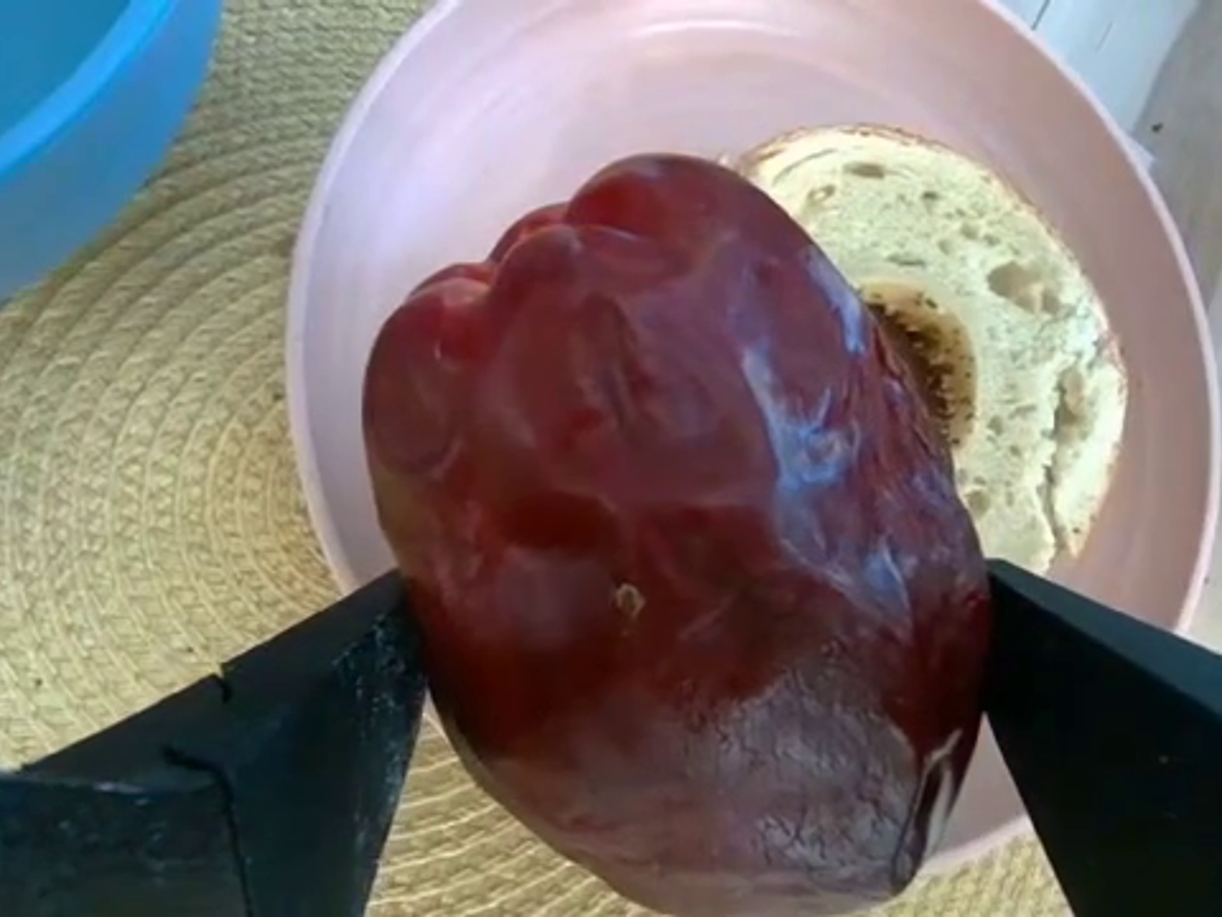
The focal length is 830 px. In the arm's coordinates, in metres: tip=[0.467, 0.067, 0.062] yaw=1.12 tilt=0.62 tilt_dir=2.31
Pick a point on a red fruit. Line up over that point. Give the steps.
Red fruit: at (681, 510)
Spot straight below the gripper: (700, 600)
Error right in the image ~ -0.014 m
Error up in the image ~ 0.006 m
Image right, in the arm's axes = (cos(yaw), sin(yaw)) = (cos(1.12), sin(1.12)) = (0.436, 0.900)
Image up, in the arm's axes = (-sin(yaw), cos(yaw)) = (-0.900, 0.436)
Move = error right * image right + error up * image up = -0.014 * (0.436, 0.900) + 0.006 * (-0.900, 0.436) = (-0.012, -0.010) m
New position = tip + move = (0.467, 0.067) + (-0.012, -0.010) = (0.455, 0.057) m
Length of the move = sqrt((-0.012)**2 + (-0.010)**2) = 0.016 m
Lined up before moving (within 0.02 m)? 0.016 < 0.02, so yes
